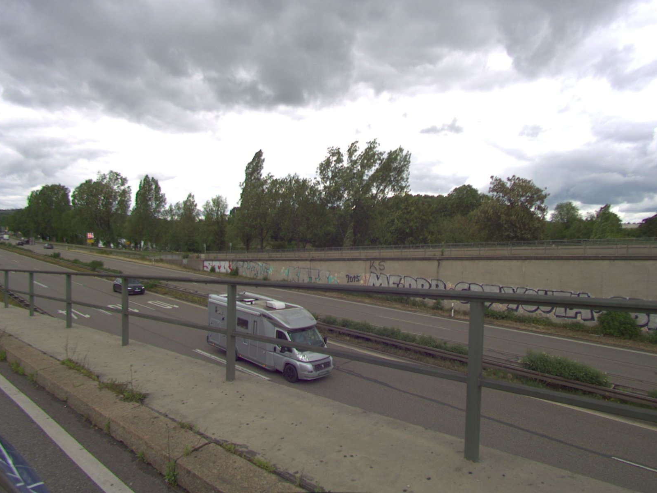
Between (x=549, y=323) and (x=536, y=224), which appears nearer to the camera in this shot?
(x=549, y=323)

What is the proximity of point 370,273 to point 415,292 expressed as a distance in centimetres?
538

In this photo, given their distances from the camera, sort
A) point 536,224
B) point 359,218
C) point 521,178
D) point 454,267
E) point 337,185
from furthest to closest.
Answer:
point 359,218 → point 337,185 → point 521,178 → point 536,224 → point 454,267

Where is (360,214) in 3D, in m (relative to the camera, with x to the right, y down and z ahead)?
(4.99, -4.79, 63.37)

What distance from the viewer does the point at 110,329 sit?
2581 cm

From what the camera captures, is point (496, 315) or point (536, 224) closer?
point (496, 315)

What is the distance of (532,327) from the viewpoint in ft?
97.2

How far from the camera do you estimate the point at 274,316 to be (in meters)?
19.5

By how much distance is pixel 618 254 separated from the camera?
33044mm

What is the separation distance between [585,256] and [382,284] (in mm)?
17396

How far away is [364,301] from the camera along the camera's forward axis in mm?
39571

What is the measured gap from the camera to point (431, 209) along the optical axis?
166 feet

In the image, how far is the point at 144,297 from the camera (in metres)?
38.6

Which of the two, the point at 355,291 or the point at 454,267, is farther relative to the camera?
the point at 355,291

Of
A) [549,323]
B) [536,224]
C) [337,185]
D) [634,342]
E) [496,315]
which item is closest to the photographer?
[634,342]

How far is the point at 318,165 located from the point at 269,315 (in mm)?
45793

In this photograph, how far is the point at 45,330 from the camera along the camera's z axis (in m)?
7.20

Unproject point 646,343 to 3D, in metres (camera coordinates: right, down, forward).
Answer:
(19.97, 5.92, 25.85)

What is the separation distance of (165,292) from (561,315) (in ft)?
113

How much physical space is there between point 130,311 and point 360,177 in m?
34.8

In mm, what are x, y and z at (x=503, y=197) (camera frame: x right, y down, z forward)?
(17779, -4807, 41756)

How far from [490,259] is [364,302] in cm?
1208

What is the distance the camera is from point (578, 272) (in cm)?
2925
